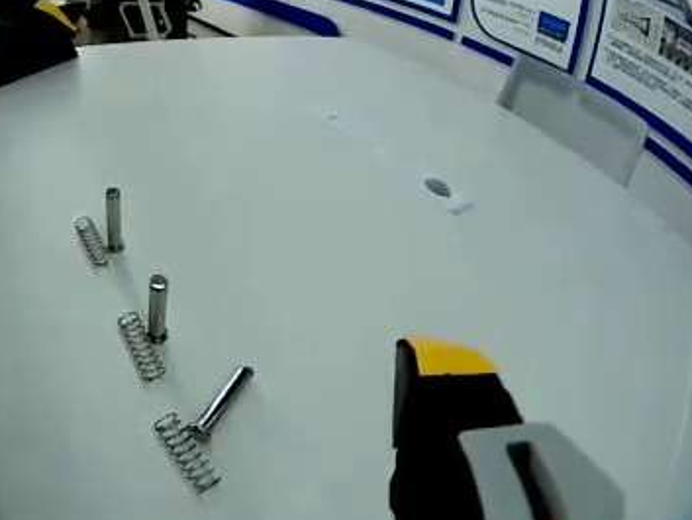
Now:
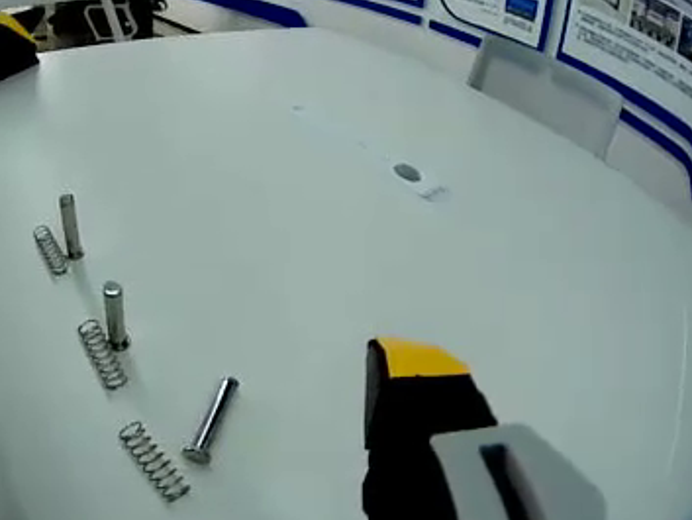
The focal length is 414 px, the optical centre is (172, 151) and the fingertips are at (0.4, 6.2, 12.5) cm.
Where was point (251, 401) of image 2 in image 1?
[271, 395]
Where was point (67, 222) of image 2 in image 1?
[111, 215]
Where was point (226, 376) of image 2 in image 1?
[243, 364]
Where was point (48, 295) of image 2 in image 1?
[87, 286]
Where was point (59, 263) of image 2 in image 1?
[101, 255]
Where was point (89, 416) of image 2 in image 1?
[125, 407]
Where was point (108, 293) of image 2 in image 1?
[155, 286]
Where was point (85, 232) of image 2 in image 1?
[124, 227]
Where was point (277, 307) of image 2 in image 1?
[305, 306]
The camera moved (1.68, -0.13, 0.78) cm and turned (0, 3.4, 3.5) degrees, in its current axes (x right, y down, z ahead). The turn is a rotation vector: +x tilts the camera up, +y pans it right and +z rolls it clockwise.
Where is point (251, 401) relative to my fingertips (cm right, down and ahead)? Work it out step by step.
Match in image 1: (271, 395)
Lens distortion: too large to triangulate
Estimated depth ≈ 21.9 cm
Right of the camera ≈ 4.9 cm
Down from the camera ≈ 15.4 cm
Offset = (right, down, depth) - fingertips = (4.9, 15.4, 21.9) - (0.4, 6.2, 12.5) = (4.5, 9.2, 9.4) cm
Between the fingers? no
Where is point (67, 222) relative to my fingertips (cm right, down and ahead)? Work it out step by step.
Match in image 1: (111, 215)
Lens distortion: too large to triangulate
Estimated depth ≈ 31.4 cm
Right of the camera ≈ -8.2 cm
Down from the camera ≈ 5.6 cm
Offset = (right, down, depth) - fingertips = (-8.2, 5.6, 31.4) - (0.4, 6.2, 12.5) = (-8.6, -0.6, 18.9) cm
Between the fingers? no
